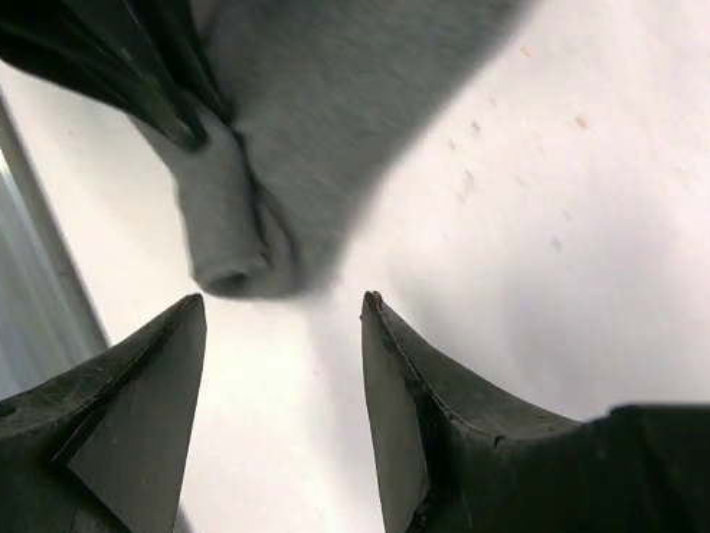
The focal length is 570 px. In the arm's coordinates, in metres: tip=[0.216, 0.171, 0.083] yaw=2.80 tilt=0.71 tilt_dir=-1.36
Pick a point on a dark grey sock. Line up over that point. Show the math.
Dark grey sock: pixel (367, 3)
Spot straight below the gripper: (371, 236)
Error right in the image ≈ -0.004 m
Error up in the image ≈ 0.082 m
Image right, in the arm's axes = (cos(yaw), sin(yaw)) = (cos(2.80), sin(2.80)) = (-0.942, 0.335)
Image up, in the arm's axes = (-sin(yaw), cos(yaw)) = (-0.335, -0.942)
Move = error right × image right + error up × image up = -0.004 × (-0.942, 0.335) + 0.082 × (-0.335, -0.942) = (-0.024, -0.079) m
Target = tip + move = (0.216, 0.171) + (-0.024, -0.079) = (0.192, 0.092) m
Distance to move = √((-0.024)² + (-0.079)²) = 0.083 m
Already lined up (within 0.02 m)? 0.083 ≥ 0.02, so no
